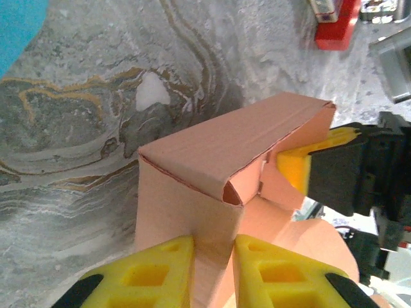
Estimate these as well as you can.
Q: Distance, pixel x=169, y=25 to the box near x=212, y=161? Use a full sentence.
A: Measured in 3D, the distance from pixel x=169, y=25 to the box near x=212, y=161 is 7.6 cm.
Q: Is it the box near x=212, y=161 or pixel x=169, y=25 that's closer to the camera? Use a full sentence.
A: The box near x=212, y=161 and pixel x=169, y=25 differ in depth, and the closer of them is the box near x=212, y=161.
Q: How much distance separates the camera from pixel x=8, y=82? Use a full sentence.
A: The estimated depth of pixel x=8, y=82 from the camera is 7.9 cm.
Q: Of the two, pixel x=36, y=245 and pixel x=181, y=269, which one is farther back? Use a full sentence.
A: Given pixel x=36, y=245 and pixel x=181, y=269, the farther one from the lens is pixel x=36, y=245.
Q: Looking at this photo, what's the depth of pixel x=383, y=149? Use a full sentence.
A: Looking through the camera, pixel x=383, y=149 is about 16.4 cm away.
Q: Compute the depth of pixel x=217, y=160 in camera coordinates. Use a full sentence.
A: Pixel x=217, y=160 lies at roughly 8.8 cm from the camera.
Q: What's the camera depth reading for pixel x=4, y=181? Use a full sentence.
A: The distance between the lens and pixel x=4, y=181 is 8.5 cm.
